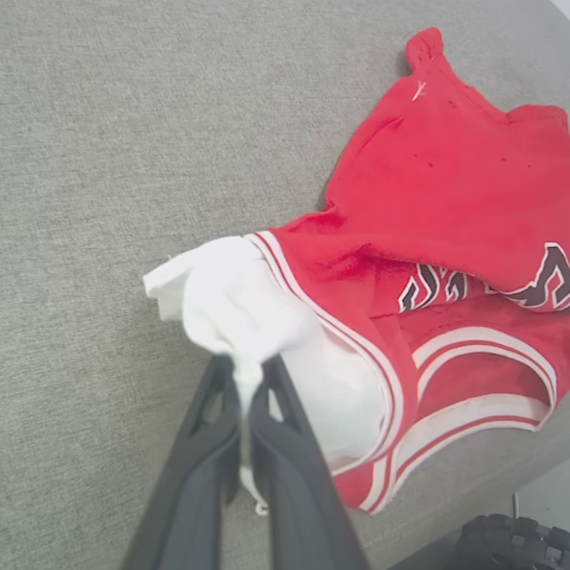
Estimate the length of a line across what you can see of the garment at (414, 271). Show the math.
Real size ~ 21.1 cm
Edges: (330, 178), (545, 417)
Size in the image = sqrt((545 - 330)**2 + (417 - 178)**2) = 321 px
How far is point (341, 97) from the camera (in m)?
0.327
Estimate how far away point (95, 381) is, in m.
0.206
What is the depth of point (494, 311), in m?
0.291
